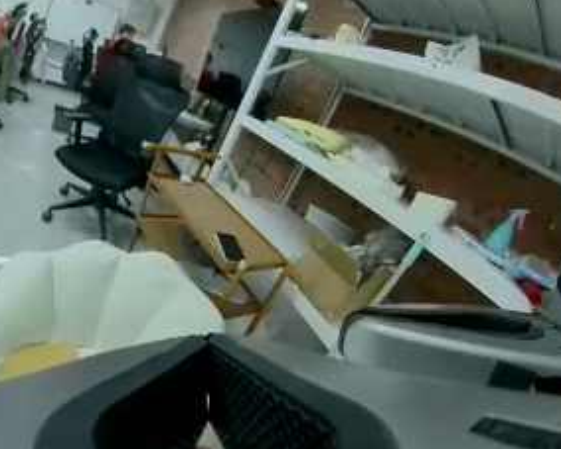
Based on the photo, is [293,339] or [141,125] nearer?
[293,339]

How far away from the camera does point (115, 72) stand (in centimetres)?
234.5

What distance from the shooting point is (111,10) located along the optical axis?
3.537 m

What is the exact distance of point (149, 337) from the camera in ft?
2.532

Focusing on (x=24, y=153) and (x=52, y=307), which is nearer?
(x=52, y=307)

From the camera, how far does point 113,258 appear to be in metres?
0.861

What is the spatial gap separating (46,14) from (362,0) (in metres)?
4.769

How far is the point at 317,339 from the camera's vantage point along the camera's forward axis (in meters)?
1.540

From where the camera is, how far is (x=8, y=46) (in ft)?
4.974

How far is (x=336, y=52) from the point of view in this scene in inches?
40.72

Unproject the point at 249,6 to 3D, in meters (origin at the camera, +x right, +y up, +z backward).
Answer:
(-0.219, 2.215, -2.589)

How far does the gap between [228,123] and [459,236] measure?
5.716ft

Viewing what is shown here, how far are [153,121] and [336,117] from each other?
115.4 centimetres

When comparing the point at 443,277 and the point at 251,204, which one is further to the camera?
the point at 251,204

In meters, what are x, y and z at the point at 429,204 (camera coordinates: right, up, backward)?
(0.513, 0.058, -1.017)

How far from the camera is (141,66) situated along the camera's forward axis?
5.336 feet

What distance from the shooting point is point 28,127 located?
2215 millimetres

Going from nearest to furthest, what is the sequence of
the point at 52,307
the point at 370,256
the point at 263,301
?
the point at 52,307 → the point at 370,256 → the point at 263,301

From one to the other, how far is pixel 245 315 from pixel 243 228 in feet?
1.035

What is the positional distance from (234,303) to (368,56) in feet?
3.233

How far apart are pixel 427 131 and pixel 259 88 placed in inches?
33.84

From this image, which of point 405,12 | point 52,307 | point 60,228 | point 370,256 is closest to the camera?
point 52,307

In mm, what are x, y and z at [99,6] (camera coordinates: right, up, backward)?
(-2730, 3461, -3396)
